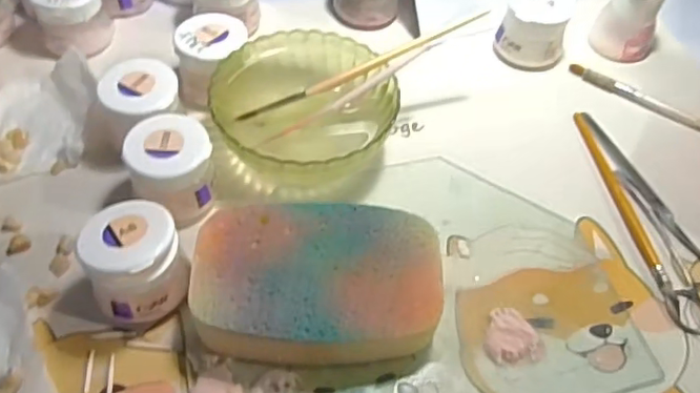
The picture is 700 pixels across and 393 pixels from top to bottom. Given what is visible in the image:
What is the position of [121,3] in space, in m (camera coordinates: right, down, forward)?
(-0.188, -0.159, 0.513)

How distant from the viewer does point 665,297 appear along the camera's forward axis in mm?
384

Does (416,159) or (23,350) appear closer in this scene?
(23,350)

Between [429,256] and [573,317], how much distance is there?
0.323 feet

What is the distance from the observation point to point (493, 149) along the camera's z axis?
453mm

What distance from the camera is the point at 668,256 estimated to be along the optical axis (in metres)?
0.402

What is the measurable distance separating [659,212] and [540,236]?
0.294 feet

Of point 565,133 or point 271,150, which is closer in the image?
point 271,150

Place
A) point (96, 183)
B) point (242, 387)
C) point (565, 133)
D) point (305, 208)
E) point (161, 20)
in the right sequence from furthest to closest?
point (161, 20)
point (565, 133)
point (96, 183)
point (305, 208)
point (242, 387)

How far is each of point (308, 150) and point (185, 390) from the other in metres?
0.174

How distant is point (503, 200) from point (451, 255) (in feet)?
0.201

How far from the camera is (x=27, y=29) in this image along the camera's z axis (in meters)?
0.512

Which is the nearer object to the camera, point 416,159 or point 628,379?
point 628,379

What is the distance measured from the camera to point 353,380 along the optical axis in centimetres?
34.3

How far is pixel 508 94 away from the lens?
19.47 inches

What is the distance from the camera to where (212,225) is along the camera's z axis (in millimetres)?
354

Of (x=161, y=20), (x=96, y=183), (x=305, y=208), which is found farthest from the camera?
(x=161, y=20)

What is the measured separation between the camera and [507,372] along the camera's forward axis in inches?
13.69

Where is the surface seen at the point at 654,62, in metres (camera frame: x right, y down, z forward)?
(0.263, -0.116, 0.538)

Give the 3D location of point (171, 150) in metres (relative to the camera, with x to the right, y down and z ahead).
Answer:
(-0.107, -0.027, 0.373)

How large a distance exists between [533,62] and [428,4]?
0.097 m

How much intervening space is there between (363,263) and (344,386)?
6.8 centimetres

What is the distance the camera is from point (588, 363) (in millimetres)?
355
